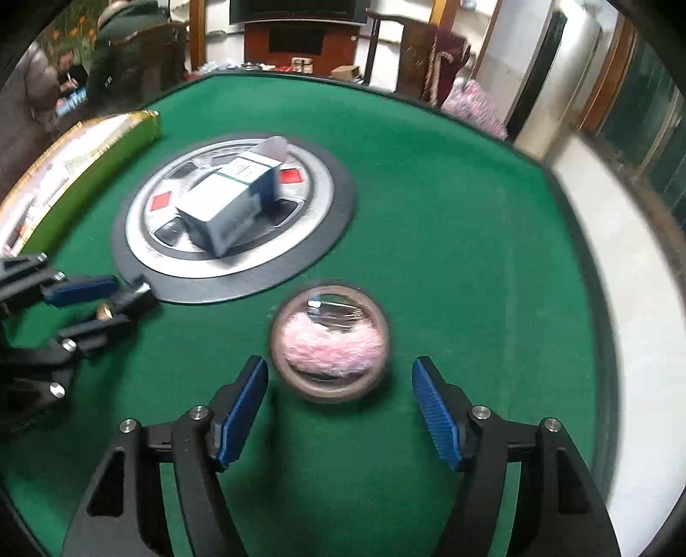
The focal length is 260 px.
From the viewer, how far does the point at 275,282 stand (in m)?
0.162

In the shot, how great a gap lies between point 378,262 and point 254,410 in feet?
0.415

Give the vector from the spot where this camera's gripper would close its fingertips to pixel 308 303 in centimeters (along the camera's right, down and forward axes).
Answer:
(-1.5, -3.0, -1.4)

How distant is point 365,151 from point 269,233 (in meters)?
0.161

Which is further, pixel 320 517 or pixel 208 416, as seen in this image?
pixel 320 517

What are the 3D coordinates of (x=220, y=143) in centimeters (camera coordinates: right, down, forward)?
(-13.6, -16.7, 24.6)

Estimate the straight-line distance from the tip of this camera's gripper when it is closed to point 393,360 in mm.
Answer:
34

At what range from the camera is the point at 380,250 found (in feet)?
0.617

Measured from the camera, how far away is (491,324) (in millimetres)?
167

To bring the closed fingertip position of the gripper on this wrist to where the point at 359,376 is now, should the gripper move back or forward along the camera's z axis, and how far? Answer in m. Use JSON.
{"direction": "back", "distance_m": 0.020}

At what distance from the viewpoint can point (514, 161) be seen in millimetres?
350

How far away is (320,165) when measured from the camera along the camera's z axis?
0.236m

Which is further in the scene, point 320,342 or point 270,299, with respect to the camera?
point 270,299

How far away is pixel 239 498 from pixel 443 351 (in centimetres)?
14.3

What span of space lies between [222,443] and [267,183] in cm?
16.1

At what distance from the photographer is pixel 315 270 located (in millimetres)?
171

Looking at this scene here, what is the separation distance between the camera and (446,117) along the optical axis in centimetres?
39.5

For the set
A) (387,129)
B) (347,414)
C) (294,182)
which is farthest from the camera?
(387,129)

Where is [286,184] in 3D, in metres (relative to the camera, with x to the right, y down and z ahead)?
(-0.046, -0.091, 0.213)

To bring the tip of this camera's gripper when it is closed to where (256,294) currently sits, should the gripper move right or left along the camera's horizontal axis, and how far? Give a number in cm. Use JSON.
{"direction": "left", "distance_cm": 5.2}

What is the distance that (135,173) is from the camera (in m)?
0.211

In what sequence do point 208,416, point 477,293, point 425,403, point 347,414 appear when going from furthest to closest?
point 477,293 > point 347,414 > point 425,403 > point 208,416

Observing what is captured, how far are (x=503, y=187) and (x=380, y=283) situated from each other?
25.6 cm

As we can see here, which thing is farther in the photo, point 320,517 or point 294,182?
point 294,182

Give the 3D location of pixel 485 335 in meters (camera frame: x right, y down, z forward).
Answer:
(0.102, 0.032, 0.161)

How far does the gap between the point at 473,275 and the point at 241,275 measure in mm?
170

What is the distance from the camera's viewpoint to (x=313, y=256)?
0.578ft
